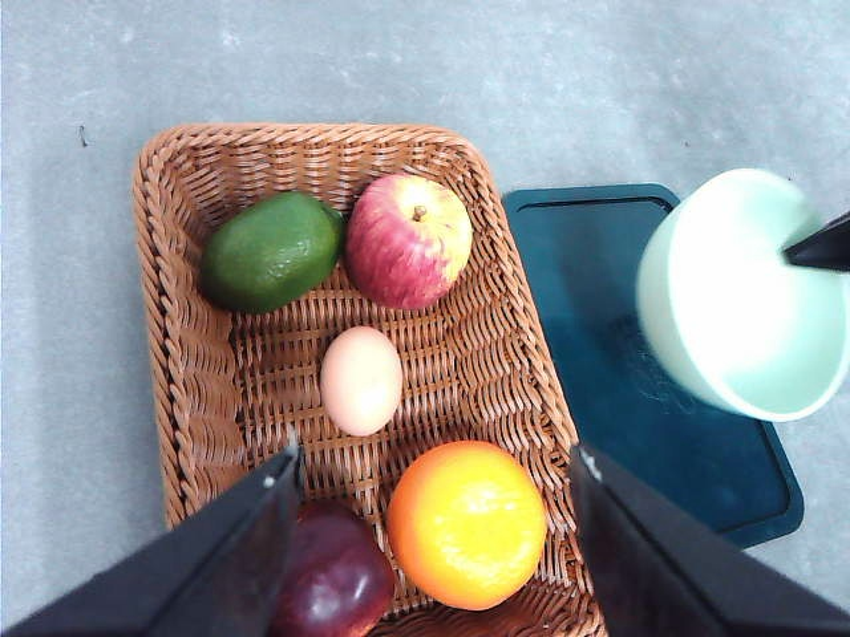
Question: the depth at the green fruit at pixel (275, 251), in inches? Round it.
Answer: 12in

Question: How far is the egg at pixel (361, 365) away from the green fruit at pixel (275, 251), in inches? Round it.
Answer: 3in

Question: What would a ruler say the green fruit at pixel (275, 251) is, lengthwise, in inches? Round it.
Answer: 3in

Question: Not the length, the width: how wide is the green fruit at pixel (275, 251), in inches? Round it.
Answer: 2in

